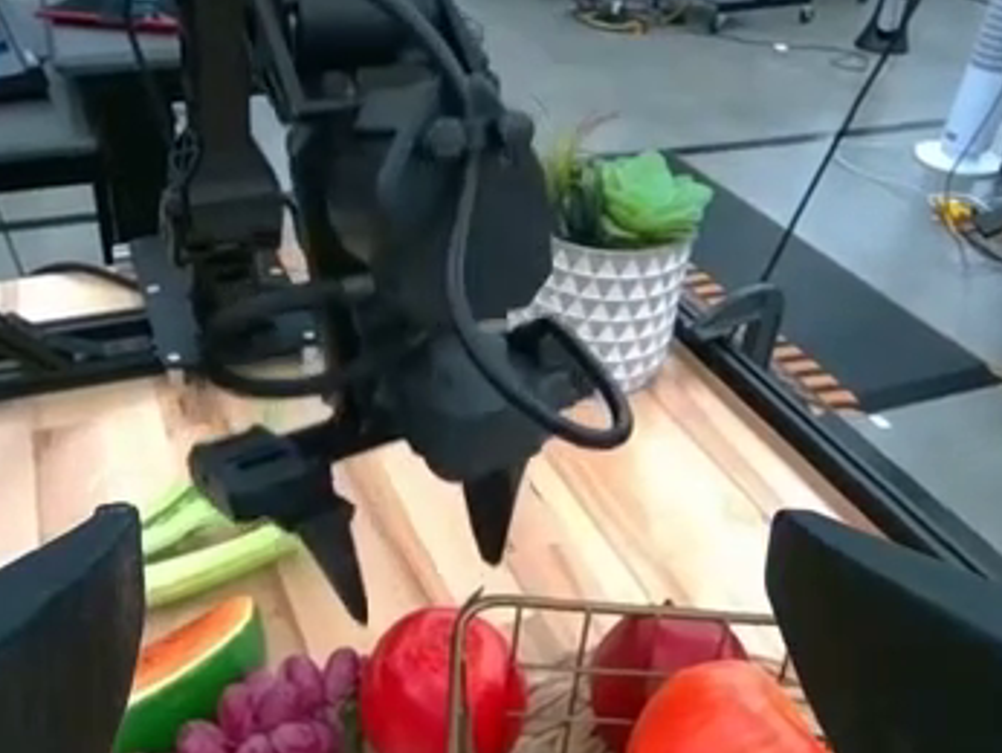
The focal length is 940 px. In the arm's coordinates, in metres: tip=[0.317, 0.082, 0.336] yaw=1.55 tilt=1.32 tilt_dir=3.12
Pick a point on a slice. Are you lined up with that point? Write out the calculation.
Slice: pixel (212, 650)
Where the gripper would land if lowered vertically: below the image
Error right in the image ~ -0.097 m
Error up in the image ~ 0.232 m
Image right, in the arm's axes = (cos(yaw), sin(yaw)) = (cos(1.55), sin(1.55)) = (0.021, 1.000)
Image up, in the arm's axes = (-sin(yaw), cos(yaw)) = (-1.000, 0.021)
Move = error right * image right + error up * image up = -0.097 * (0.021, 1.000) + 0.232 * (-1.000, 0.021) = (-0.234, -0.092) m
Target = tip + move = (0.317, 0.082) + (-0.234, -0.092) = (0.083, -0.010) m
Length of the move = sqrt((-0.234)**2 + (-0.092)**2) = 0.251 m
Lined up (within 0.02 m)? 0.251 >= 0.02, so no
